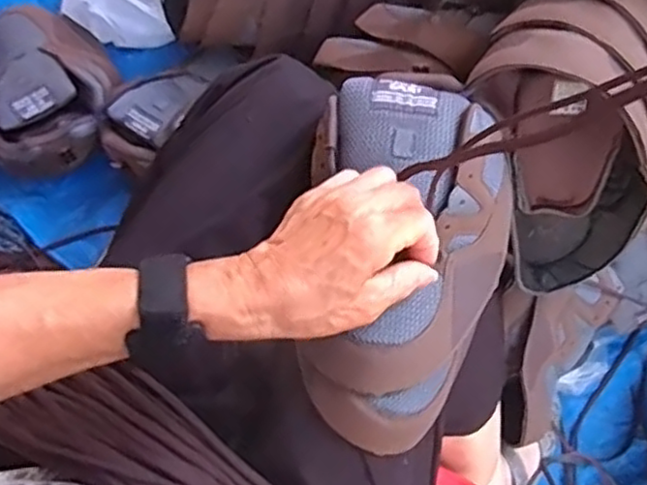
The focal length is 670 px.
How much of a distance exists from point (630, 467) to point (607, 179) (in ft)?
1.206

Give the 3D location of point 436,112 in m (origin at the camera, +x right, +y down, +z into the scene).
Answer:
(0.073, -0.082, 0.415)

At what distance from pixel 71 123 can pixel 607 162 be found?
1.920 ft

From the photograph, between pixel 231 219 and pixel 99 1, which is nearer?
pixel 231 219

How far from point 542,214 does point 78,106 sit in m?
0.546

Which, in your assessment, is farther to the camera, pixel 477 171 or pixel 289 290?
pixel 477 171

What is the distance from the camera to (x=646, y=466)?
703 millimetres

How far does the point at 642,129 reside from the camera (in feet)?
1.435

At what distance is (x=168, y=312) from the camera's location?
31.4 cm

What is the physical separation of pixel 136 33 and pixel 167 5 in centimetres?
5.5

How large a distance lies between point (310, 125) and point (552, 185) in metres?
0.212

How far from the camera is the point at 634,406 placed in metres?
0.720

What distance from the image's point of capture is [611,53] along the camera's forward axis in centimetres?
42.4

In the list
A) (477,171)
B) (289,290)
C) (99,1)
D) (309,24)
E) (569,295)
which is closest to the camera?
(289,290)

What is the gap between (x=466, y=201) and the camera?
16.00 inches

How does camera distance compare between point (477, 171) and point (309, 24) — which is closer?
point (477, 171)

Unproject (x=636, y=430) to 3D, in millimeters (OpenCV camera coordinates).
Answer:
(352, 210, 707)

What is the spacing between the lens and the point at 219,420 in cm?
45.0

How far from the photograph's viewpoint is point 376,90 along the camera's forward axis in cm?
42.0

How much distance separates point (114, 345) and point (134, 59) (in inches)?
26.09

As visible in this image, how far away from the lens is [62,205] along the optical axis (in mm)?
893

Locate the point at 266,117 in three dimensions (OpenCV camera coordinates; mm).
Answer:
(-36, -85, 464)

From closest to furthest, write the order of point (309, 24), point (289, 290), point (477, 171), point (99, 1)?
point (289, 290) < point (477, 171) < point (309, 24) < point (99, 1)
